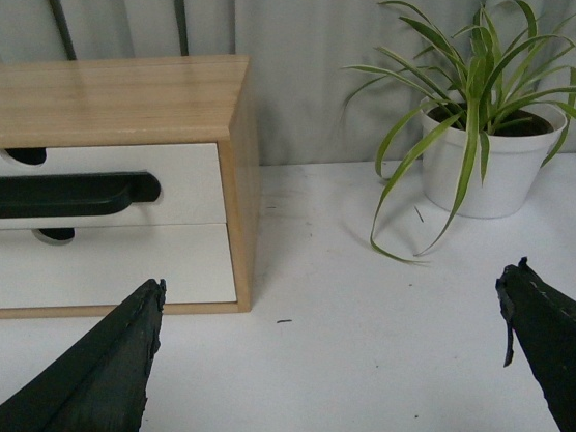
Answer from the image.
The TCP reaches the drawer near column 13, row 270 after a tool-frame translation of 27cm left, 21cm down and 24cm forward.
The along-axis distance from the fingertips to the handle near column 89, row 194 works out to 21cm.
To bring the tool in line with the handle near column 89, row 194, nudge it left.
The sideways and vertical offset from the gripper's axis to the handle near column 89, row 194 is 16cm left and 10cm down.
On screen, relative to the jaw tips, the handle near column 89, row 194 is higher.
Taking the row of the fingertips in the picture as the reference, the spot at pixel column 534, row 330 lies below it.
